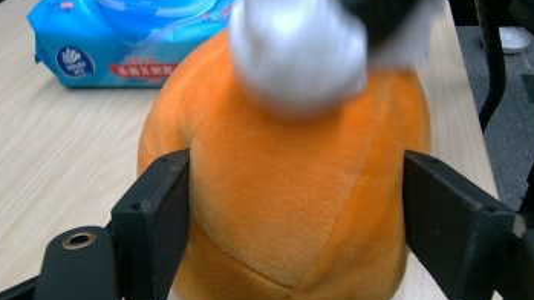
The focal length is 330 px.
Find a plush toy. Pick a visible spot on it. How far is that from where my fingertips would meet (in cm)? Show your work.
Where the fingertips would meet: pixel (292, 172), depth ~ 11.4 cm
Plush toy: pixel (289, 58), depth ~ 7.4 cm
Forward = object depth - fingertip depth = 7.4 - 11.4 = -4.0 cm
Right of the fingertips ~ -0.4 cm
Down from the fingertips ~ -2.8 cm
Straight-line distance = sqrt(forward**2 + right**2 + down**2) = sqrt((-4.0)**2 + (-0.4)**2 + (-2.8)**2) = 4.9 cm
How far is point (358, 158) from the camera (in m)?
0.080
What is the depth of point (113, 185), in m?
0.225
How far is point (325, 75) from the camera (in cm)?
7.7
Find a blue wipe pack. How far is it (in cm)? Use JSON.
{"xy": [115, 39], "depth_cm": 25.8}
